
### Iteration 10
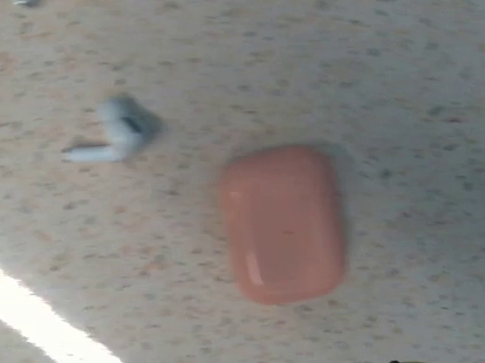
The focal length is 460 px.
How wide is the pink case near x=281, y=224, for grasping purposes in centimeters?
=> Roughly 4.4 centimeters.

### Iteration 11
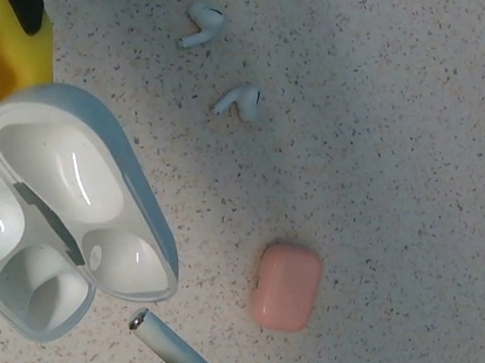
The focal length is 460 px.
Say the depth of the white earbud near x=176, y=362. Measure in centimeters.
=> Roughly 9.5 centimeters.
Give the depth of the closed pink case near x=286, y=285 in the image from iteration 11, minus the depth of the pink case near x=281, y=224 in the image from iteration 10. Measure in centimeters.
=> 13.9 centimeters.
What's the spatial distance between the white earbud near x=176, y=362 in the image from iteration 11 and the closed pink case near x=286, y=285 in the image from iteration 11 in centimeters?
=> Roughly 22.4 centimeters.
